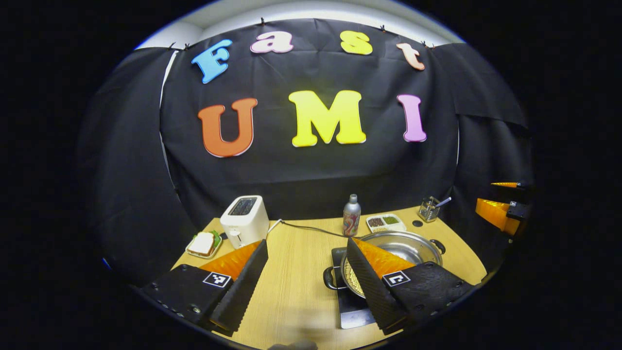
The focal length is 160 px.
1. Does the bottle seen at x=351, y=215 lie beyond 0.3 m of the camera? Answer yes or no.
Yes
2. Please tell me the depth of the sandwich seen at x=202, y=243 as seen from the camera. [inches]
Looks like 17.4 in.
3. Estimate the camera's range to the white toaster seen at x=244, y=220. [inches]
Its depth is about 17.2 in.
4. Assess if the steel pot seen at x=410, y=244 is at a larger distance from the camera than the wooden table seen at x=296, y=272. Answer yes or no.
No
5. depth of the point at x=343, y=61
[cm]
The camera is 52.2 cm from the point at x=343, y=61.
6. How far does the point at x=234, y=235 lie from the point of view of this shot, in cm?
Looks like 42.7 cm.
